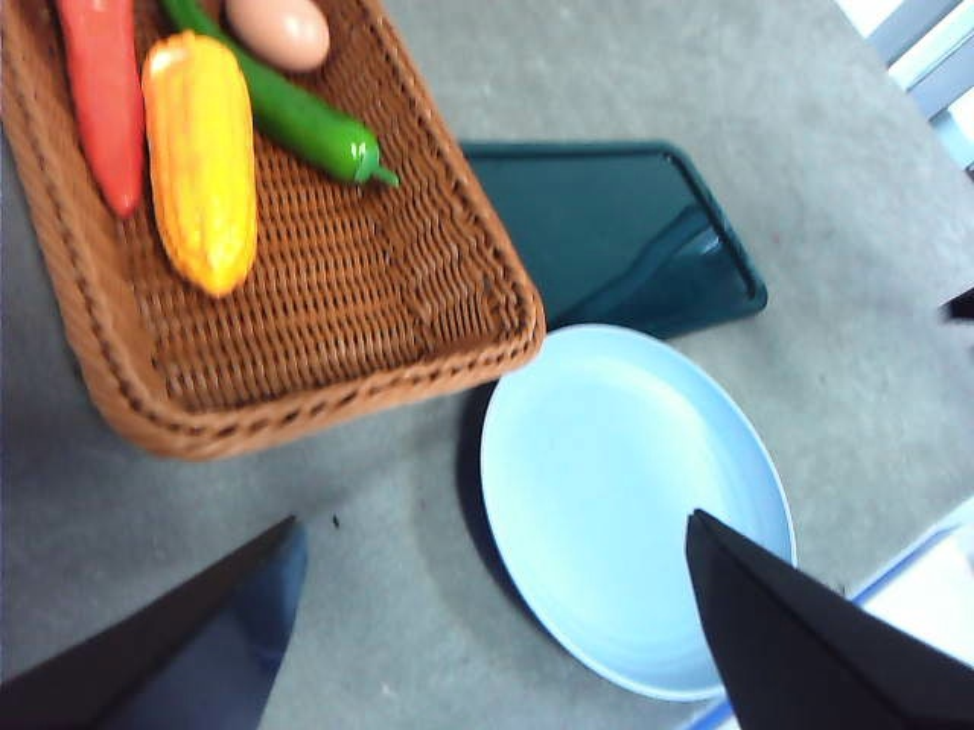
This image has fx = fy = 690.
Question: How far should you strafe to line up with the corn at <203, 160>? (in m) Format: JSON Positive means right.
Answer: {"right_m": -0.128}

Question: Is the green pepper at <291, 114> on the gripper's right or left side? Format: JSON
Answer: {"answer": "left"}

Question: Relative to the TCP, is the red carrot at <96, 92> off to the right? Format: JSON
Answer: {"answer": false}

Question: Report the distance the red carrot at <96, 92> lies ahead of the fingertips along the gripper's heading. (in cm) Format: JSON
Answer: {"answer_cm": 22.4}

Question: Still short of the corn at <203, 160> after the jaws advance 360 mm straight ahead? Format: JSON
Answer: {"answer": false}

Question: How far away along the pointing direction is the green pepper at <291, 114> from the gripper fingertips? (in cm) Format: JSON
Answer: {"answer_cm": 28.1}

